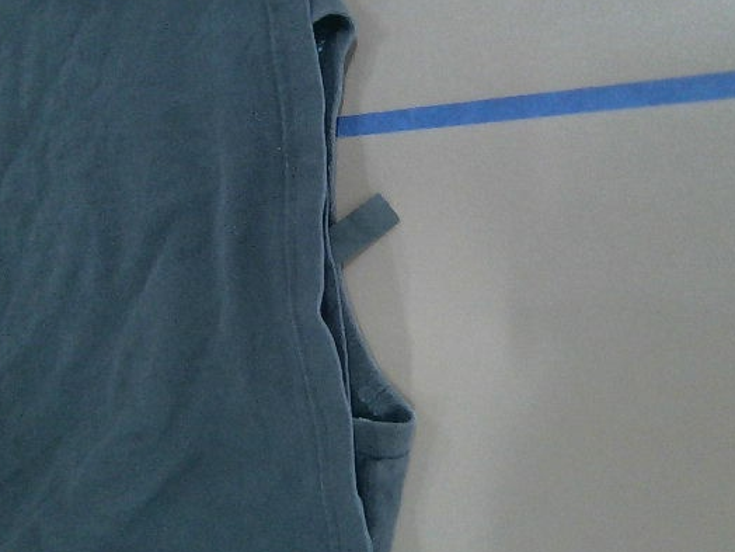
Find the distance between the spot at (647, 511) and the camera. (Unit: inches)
10.0 inches
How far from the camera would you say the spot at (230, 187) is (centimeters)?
30.2 centimeters
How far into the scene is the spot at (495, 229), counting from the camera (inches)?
10.7 inches
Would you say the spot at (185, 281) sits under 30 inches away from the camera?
Yes
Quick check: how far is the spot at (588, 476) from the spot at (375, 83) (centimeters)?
18.7 centimeters
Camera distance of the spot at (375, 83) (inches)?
11.3 inches
